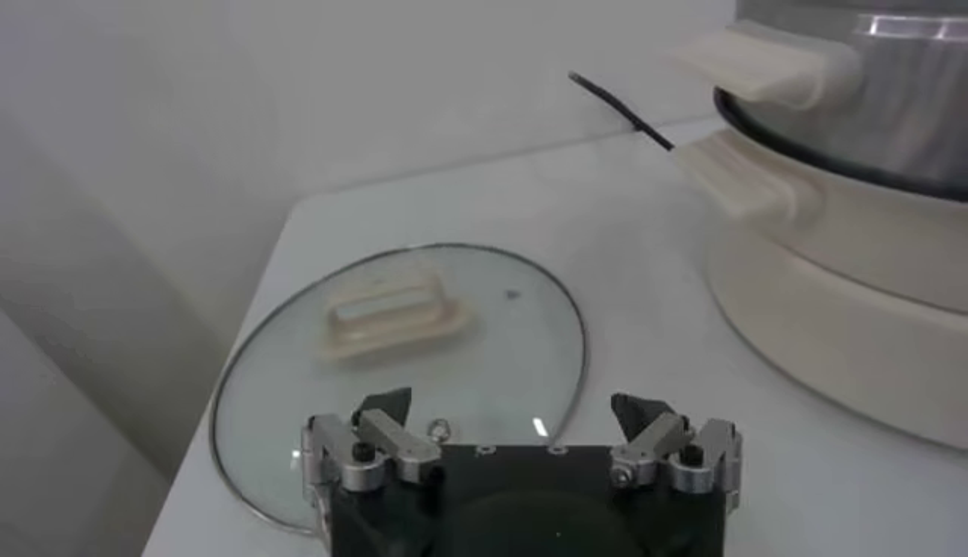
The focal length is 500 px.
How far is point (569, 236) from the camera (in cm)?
48.1
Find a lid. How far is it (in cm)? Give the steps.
Location: (445, 320)
Endpoints: (211, 442), (575, 306)
Size in the image = √((575 − 211)² + (442 − 306)²) = 389 px
Real size ≈ 28.0 cm
Distance from the camera = focal length × real size ÷ size in the image = 500 × 28.0 ÷ 389 = 36.0 cm
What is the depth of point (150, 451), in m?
0.855
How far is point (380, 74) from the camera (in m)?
0.566
